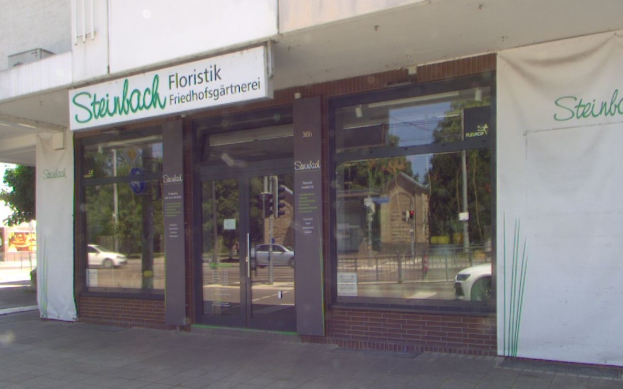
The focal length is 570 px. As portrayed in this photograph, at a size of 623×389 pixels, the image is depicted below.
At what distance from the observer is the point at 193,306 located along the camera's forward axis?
8.40m

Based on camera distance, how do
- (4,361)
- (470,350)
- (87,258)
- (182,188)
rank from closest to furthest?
(470,350)
(4,361)
(182,188)
(87,258)

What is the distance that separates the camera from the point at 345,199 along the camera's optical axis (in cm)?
793

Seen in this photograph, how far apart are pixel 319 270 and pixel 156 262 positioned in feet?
10.9

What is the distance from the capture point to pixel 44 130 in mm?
9923

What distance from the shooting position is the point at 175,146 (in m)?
8.51

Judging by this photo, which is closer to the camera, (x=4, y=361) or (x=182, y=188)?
(x=4, y=361)

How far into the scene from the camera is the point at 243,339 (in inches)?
302

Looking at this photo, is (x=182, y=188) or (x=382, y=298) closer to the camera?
(x=382, y=298)

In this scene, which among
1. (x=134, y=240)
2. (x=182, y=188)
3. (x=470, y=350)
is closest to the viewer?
(x=470, y=350)

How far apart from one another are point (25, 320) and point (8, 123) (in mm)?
3488

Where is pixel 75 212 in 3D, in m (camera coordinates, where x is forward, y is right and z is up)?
(9.70, -4.11, -0.31)

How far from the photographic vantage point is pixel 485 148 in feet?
21.4

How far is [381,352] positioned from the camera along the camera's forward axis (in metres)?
6.80

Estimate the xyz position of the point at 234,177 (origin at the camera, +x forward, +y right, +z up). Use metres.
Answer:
(8.22, -1.12, 0.23)

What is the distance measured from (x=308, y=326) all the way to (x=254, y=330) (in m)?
0.93

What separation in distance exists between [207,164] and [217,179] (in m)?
0.30

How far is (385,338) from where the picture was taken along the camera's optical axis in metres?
6.93

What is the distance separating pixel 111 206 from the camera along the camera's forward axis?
10.4m

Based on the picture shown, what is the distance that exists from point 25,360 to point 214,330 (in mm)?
2519

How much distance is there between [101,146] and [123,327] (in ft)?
10.2

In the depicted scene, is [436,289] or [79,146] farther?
[79,146]

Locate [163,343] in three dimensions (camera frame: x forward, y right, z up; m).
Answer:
(7.65, -2.07, -1.99)
